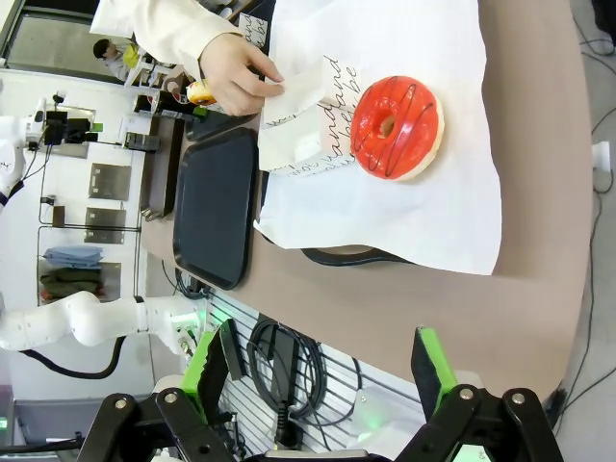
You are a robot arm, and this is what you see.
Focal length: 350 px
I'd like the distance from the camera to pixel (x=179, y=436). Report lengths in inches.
2.9 inches.
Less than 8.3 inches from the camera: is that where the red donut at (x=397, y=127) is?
No.
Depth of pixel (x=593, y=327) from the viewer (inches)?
28.7 inches.
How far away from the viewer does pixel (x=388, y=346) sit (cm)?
32.3 centimeters.
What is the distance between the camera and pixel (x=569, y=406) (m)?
0.739 meters.
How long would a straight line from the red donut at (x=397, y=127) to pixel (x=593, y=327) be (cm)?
93.4 centimeters.
